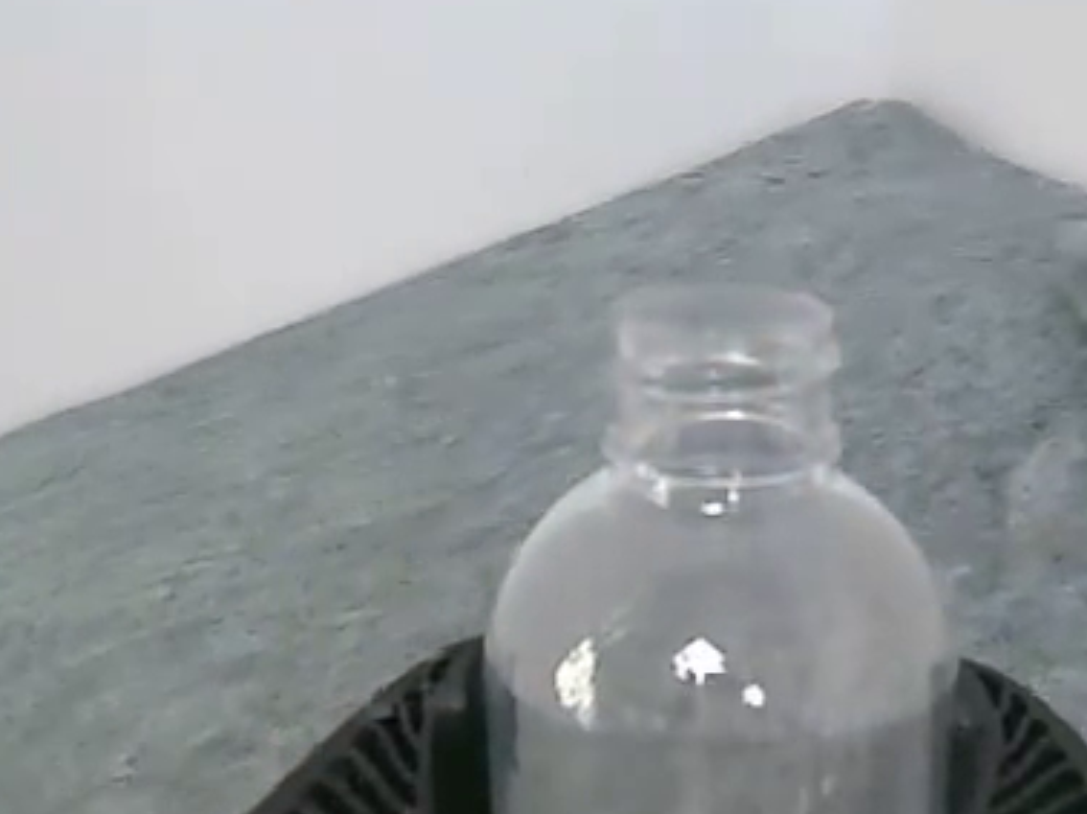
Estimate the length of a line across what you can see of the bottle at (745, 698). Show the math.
Real size ≈ 4.3 cm
Edges: (487, 698), (950, 698)
Size in the image = 950 − 487 = 463 px
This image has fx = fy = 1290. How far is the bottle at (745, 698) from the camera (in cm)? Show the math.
Depth = focal length × real size ÷ size in the image = 1290 × 4.3 ÷ 463 = 12.0 cm
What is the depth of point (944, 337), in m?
0.463
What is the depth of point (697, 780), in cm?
11.7
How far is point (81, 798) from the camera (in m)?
0.330
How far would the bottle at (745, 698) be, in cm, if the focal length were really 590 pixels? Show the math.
Depth = focal length × real size ÷ size in the image = 590 × 4.3 ÷ 463 = 5.5 cm
